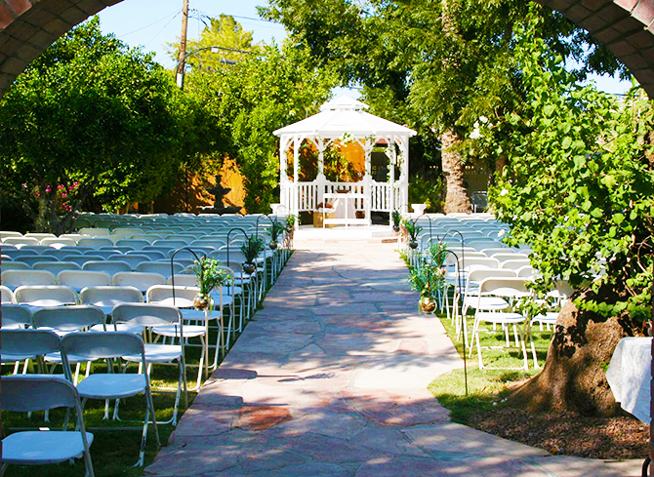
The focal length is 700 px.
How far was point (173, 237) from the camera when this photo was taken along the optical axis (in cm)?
1062

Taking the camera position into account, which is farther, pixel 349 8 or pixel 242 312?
pixel 349 8

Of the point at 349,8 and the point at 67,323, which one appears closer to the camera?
the point at 67,323

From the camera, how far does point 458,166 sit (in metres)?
23.4

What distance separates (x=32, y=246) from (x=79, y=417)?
20.0 feet

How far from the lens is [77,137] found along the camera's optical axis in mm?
12883

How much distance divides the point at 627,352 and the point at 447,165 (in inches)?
808

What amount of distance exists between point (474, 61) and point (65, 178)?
13.6 m

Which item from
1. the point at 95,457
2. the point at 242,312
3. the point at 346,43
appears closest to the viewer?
the point at 95,457

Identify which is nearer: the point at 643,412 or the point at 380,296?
the point at 643,412

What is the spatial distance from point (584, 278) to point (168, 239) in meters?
6.64

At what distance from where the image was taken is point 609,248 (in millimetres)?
4305

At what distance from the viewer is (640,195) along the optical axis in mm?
4254

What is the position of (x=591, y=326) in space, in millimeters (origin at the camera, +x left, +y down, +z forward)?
(-1810, 602, 4785)

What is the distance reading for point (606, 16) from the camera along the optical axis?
350 centimetres

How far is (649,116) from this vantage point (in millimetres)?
4457

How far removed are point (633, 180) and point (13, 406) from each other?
3612mm

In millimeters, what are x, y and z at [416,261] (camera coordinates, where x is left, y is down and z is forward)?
(-1502, 394, 11742)

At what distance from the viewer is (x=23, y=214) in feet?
57.8

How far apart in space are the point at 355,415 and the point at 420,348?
2.25 metres

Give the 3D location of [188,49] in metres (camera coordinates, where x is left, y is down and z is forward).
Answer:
(10.11, -13.86, 51.09)

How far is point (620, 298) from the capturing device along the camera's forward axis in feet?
15.3

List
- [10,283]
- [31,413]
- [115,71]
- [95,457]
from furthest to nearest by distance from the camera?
[115,71], [10,283], [31,413], [95,457]
